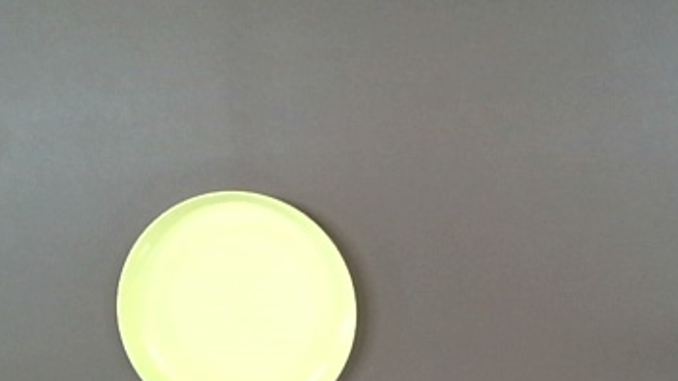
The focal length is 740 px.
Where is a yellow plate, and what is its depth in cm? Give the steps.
Location: (236, 307)
Opposite edges: (117, 310), (355, 310)
Size in pixels = 355 − 117 = 238 px
Actual size ≈ 18.3 cm
Depth = focal length × actual size ÷ size in pixels = 740 × 18.3 ÷ 238 = 56.9 cm
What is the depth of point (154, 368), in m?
0.579
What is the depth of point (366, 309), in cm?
57.5
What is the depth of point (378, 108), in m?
0.554
